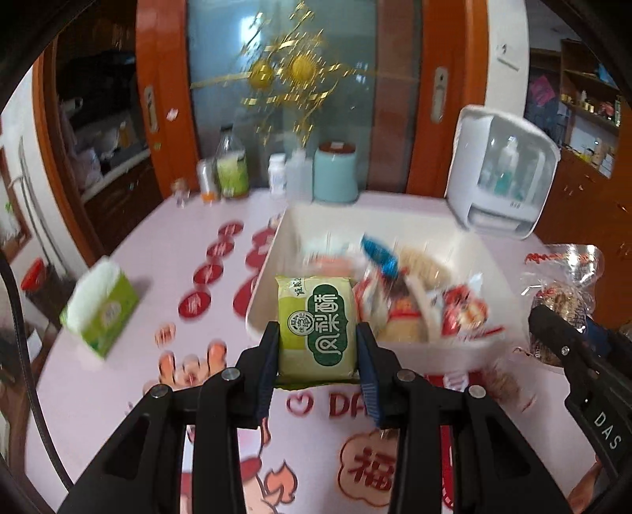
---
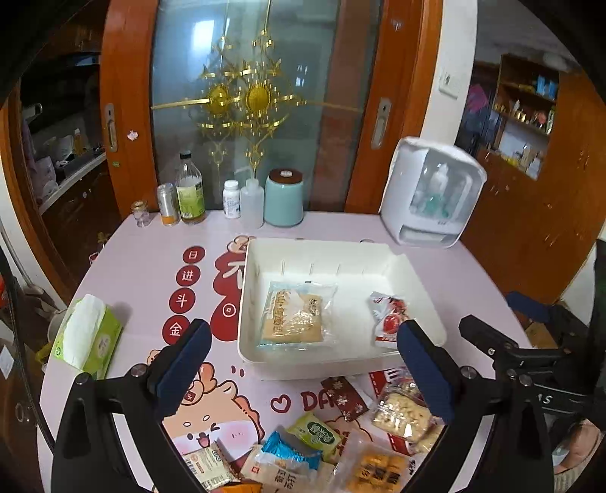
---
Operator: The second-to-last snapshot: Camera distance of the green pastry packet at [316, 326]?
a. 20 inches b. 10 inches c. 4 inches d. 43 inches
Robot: c. 4 inches
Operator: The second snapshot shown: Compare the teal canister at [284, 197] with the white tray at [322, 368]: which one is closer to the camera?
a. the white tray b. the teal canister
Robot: a. the white tray
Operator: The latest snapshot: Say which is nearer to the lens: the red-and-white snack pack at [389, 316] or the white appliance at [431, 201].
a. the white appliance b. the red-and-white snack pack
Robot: b. the red-and-white snack pack
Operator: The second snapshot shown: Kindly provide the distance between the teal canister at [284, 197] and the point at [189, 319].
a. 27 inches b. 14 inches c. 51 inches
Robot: b. 14 inches
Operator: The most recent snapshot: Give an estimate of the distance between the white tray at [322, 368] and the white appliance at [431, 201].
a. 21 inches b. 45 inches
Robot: a. 21 inches
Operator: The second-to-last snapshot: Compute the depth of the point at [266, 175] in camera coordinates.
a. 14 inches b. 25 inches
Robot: b. 25 inches
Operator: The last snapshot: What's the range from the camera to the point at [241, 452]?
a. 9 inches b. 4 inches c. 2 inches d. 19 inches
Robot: a. 9 inches
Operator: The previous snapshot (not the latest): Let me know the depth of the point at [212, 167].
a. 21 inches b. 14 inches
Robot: a. 21 inches
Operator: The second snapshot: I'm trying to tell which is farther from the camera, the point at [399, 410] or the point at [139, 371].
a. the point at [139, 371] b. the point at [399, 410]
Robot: b. the point at [399, 410]
